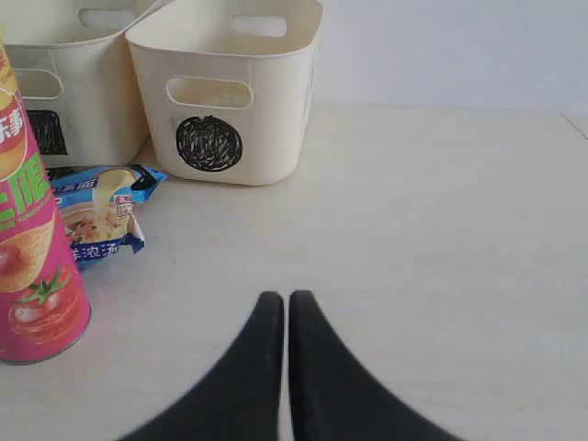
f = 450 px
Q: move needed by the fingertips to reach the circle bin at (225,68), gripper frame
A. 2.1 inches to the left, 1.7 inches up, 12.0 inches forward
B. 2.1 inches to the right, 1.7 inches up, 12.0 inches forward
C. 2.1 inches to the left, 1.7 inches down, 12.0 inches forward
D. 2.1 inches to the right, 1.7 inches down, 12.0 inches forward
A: A
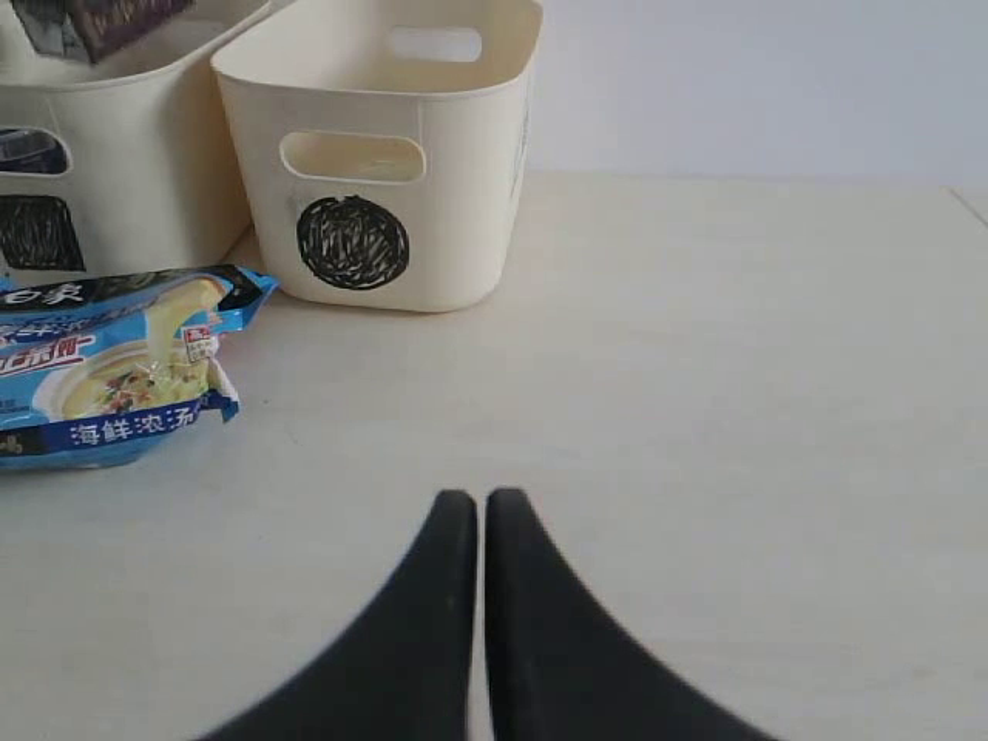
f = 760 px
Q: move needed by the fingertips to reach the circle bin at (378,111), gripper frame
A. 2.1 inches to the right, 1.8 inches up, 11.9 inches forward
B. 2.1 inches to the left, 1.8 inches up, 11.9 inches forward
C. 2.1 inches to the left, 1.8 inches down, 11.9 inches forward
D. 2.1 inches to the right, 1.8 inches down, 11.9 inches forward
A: B
